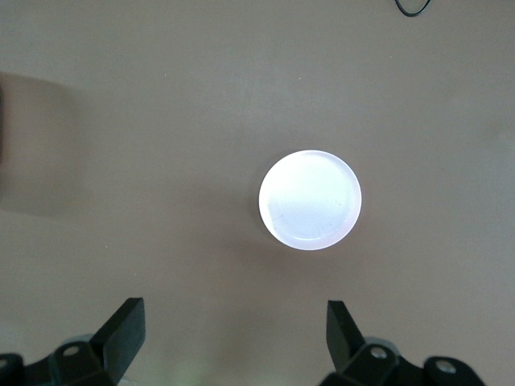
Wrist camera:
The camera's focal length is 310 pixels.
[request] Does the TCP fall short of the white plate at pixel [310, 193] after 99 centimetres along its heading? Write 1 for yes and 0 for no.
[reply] 0
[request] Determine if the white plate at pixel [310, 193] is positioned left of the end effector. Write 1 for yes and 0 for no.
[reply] 0
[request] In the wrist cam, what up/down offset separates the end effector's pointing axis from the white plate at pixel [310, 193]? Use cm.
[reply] up: 1.4 centimetres
